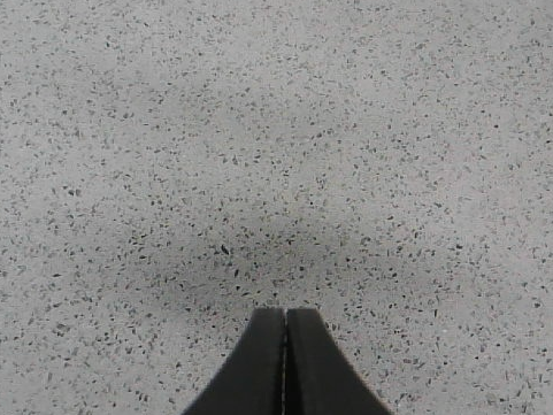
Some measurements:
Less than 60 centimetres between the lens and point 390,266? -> Yep
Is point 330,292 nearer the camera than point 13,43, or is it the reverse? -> point 330,292
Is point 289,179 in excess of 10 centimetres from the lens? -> Yep
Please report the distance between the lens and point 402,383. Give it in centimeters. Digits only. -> 26.1
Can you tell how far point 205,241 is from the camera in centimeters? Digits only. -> 28.6
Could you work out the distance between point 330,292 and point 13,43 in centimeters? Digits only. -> 22.8
